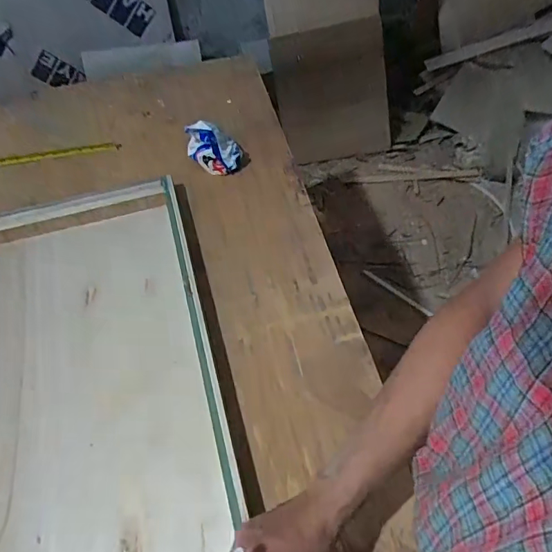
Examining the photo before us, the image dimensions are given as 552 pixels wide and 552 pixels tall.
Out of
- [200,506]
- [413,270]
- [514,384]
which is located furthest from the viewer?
[413,270]

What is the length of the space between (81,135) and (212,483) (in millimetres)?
848

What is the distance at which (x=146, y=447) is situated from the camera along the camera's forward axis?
592 mm

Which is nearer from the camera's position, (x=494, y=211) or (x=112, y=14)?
(x=494, y=211)

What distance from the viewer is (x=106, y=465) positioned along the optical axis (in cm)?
58.2

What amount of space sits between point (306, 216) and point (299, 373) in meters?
0.321

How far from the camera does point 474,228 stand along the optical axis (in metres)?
1.712

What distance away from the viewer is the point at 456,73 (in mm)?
2033

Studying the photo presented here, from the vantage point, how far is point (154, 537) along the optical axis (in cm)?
53.4

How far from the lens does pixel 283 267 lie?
0.765 metres

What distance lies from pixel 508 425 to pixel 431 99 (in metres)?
2.079

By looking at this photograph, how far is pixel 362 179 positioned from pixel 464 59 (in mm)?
729

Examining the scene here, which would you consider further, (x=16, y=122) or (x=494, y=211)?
(x=494, y=211)

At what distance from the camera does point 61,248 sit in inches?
29.92

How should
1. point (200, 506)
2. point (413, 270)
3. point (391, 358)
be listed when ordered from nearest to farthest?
point (200, 506), point (391, 358), point (413, 270)

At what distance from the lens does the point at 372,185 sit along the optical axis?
1963 millimetres

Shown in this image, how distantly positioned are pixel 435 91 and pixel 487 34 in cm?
34.9

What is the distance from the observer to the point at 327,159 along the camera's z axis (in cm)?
204.1

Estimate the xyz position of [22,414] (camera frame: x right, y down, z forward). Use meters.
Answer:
(-0.342, 0.186, 0.616)

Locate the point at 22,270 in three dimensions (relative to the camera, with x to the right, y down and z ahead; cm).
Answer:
(-42.4, -0.9, 76.3)

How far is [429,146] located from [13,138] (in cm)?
164.9

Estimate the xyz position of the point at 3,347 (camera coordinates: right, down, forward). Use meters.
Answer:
(-0.408, 0.107, 0.683)

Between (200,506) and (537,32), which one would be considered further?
(537,32)
